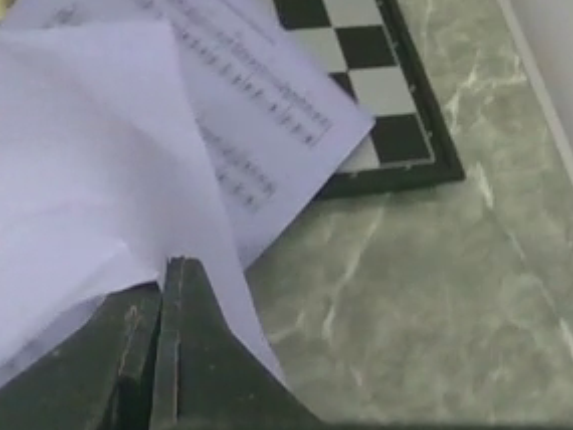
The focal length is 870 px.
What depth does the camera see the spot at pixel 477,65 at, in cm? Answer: That's 61.2 centimeters.
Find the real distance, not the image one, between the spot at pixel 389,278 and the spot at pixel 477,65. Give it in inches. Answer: roughly 7.1 inches
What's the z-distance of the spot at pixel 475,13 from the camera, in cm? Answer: I'd estimate 63.6 centimeters.
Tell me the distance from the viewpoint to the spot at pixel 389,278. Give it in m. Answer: The spot at pixel 389,278 sits about 0.522 meters away.
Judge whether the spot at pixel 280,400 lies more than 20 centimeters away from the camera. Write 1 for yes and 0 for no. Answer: 0
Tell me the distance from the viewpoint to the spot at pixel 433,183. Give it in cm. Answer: Around 55.0 centimeters.
